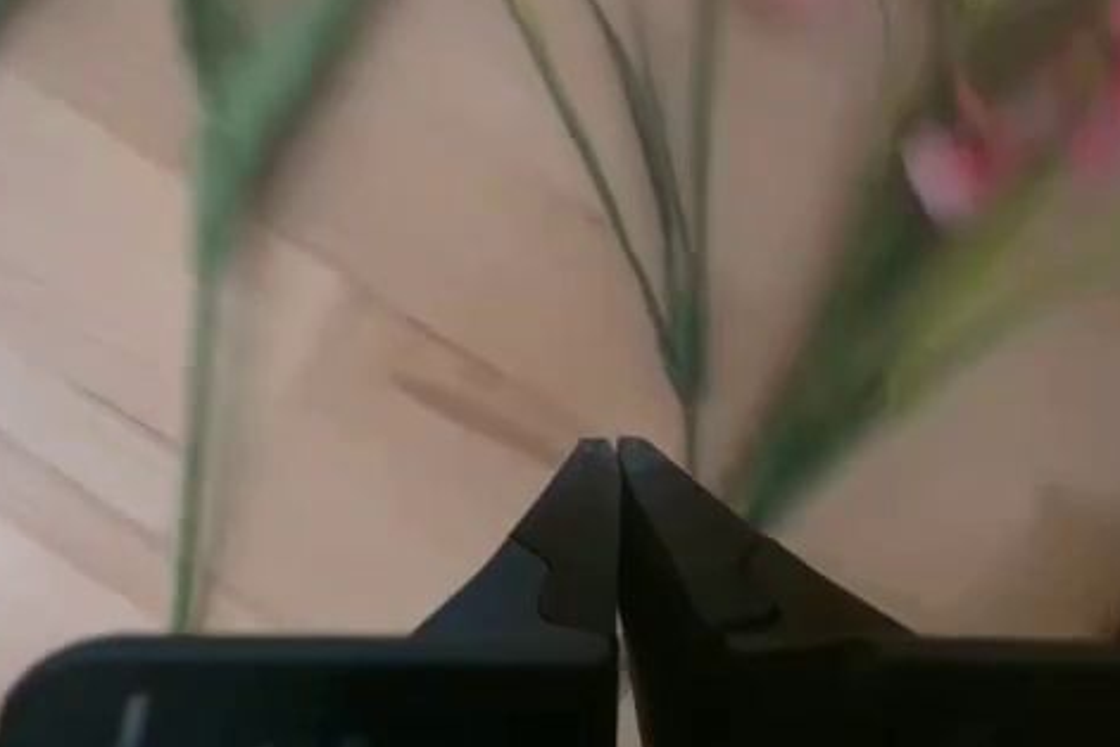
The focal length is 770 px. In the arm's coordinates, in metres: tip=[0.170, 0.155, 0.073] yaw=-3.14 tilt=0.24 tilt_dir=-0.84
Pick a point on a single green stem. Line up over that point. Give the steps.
Single green stem: pixel (671, 267)
Spot straight below the gripper: (635, 344)
Offset right in the picture ≈ 0.008 m
Offset up in the picture ≈ 0.019 m
Picture right, in the arm's axes = (cos(yaw), sin(yaw)) = (cos(-3.14), sin(-3.14)) = (-1.000, -0.002)
Picture up, in the arm's axes = (-sin(yaw), cos(yaw)) = (0.002, -1.000)
Move = offset right × picture right + offset up × picture up = 0.008 × (-1.000, -0.002) + 0.019 × (0.002, -1.000) = (-0.008, -0.019) m
Target = tip + move = (0.170, 0.155) + (-0.008, -0.019) = (0.162, 0.136) m
Length of the move = √((-0.008)² + (-0.019)²) = 0.021 m
Lined up before moving (within 0.02 m)? 0.021 ≥ 0.02, so no
